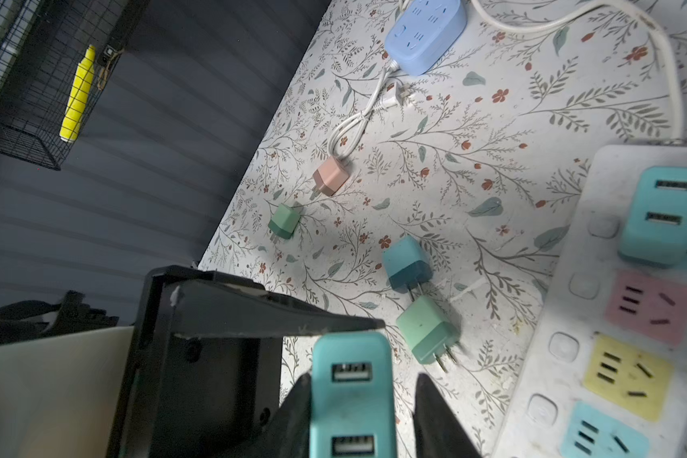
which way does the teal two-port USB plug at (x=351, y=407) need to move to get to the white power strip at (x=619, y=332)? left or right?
right

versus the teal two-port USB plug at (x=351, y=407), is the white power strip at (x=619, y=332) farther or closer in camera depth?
farther

